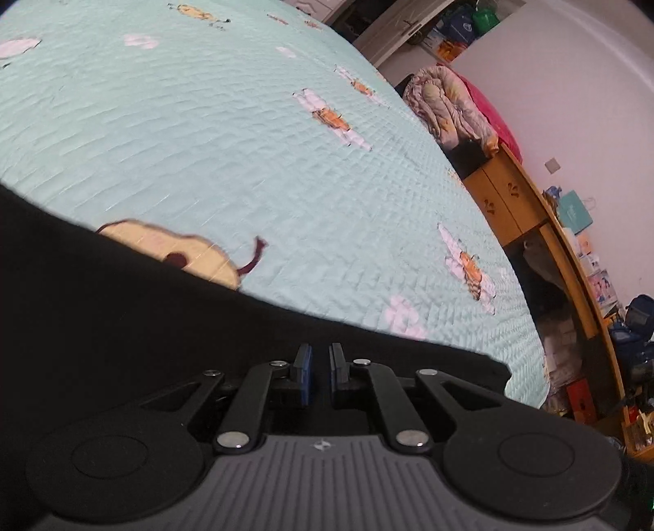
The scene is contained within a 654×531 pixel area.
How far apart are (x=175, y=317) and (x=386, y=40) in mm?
2896

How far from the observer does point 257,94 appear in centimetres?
31.5

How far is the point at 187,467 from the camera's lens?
0.052m

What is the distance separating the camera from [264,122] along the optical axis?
0.943ft

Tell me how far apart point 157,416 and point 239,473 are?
1.08 inches

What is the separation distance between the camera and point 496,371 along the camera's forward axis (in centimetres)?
29.6

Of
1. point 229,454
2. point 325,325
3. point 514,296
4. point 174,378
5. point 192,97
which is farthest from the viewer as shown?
point 514,296

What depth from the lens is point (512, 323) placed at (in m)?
0.491

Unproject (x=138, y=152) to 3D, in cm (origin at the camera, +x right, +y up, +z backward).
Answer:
(-12.6, 8.6, -16.9)

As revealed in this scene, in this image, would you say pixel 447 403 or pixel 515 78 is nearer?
pixel 447 403

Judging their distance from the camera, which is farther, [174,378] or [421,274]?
[421,274]

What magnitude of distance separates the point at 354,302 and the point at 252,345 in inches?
4.10

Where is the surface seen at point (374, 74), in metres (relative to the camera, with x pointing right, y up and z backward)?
(0.191, 0.749, -0.925)

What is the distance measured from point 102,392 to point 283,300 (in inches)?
4.82

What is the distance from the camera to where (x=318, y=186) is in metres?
0.288

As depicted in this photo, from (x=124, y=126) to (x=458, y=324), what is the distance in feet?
1.285

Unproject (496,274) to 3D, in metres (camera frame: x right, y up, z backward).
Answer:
(0.362, 0.008, -0.561)

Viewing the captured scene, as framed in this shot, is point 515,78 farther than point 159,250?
Yes

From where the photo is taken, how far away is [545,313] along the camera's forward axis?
122.3 centimetres

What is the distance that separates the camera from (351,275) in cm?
25.1

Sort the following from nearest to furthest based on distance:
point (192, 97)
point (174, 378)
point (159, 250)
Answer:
point (174, 378) → point (159, 250) → point (192, 97)

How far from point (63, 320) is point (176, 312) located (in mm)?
58

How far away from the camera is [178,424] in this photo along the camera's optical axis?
6.3 cm
